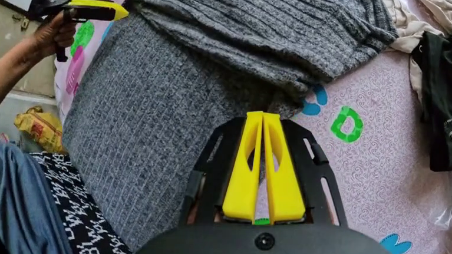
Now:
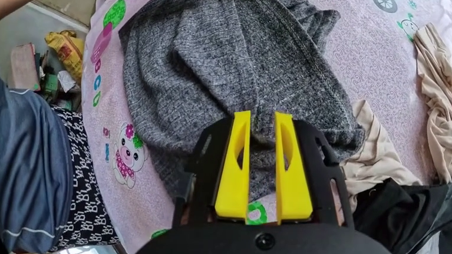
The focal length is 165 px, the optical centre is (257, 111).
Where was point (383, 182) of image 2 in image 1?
[423, 36]
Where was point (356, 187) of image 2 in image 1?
[408, 43]
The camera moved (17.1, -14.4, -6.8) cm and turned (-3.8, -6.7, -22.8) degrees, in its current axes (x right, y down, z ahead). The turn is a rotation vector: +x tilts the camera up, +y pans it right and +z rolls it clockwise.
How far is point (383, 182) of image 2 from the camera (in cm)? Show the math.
Same point in image 1: (423, 36)
Lens distortion: too large to triangulate
Estimated depth: about 23.1 cm
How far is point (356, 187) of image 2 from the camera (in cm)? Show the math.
Same point in image 1: (408, 43)
Lens distortion: too large to triangulate
Estimated depth: about 24.4 cm
